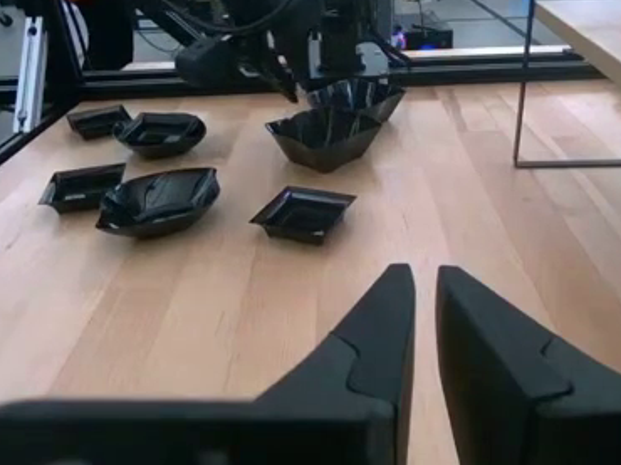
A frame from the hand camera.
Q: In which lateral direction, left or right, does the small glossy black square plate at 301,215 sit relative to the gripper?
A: left
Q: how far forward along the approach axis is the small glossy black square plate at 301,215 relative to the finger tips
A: ~30.0 cm
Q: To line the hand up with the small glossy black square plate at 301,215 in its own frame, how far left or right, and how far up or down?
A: 6.7 cm left / 9.6 cm down
